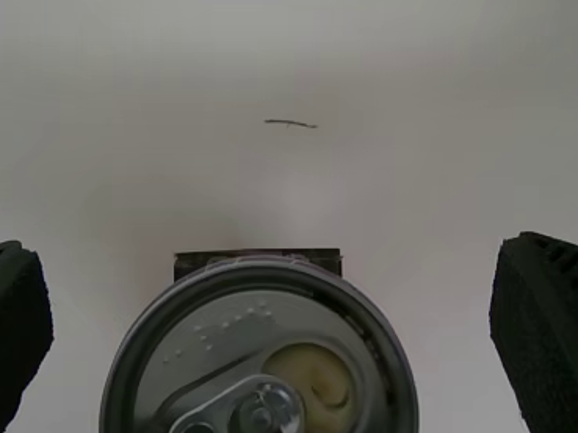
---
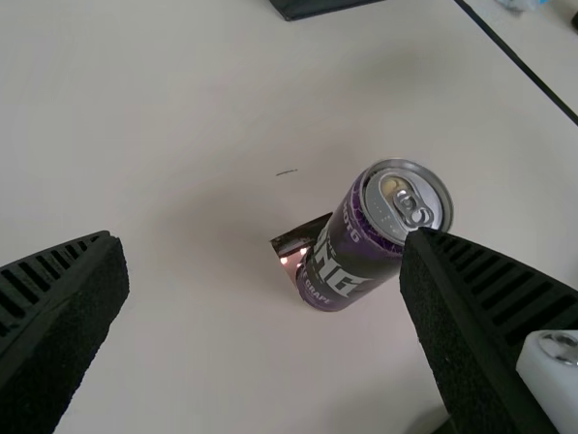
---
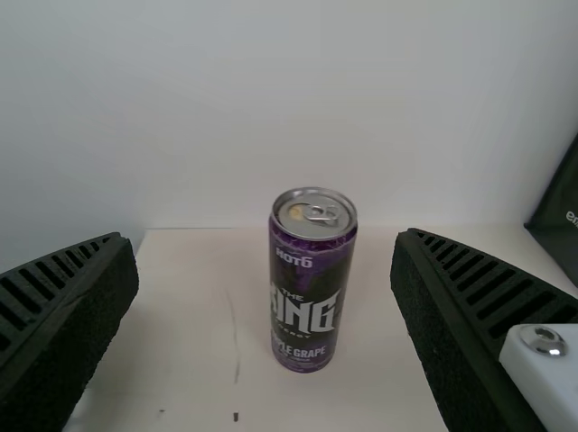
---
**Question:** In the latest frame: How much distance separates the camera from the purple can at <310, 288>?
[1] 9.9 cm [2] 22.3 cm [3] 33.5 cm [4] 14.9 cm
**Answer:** 2

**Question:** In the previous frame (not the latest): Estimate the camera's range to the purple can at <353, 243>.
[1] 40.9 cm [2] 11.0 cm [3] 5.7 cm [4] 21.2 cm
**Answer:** 4

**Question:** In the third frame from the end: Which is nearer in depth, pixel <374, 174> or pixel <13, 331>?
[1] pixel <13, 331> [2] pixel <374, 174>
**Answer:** 1

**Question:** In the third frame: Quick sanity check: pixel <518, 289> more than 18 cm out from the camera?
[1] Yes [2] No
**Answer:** 2

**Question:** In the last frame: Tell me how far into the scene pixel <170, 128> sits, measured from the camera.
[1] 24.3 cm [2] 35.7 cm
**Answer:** 2

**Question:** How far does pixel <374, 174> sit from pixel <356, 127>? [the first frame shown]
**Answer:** 2.2 cm

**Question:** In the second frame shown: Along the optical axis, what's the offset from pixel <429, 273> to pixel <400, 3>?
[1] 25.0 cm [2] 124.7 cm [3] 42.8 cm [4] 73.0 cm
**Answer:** 3

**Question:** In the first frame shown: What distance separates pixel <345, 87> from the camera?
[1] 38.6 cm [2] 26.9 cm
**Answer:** 2

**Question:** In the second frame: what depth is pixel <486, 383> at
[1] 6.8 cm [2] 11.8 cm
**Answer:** 1

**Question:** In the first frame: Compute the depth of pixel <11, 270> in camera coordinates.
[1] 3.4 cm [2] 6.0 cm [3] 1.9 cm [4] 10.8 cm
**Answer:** 4

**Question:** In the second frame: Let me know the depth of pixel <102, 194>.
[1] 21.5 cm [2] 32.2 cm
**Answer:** 2

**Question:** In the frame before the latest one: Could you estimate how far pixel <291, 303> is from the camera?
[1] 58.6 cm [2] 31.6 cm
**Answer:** 2

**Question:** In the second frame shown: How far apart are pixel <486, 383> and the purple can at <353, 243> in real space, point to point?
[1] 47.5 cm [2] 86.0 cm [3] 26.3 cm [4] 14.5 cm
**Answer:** 4

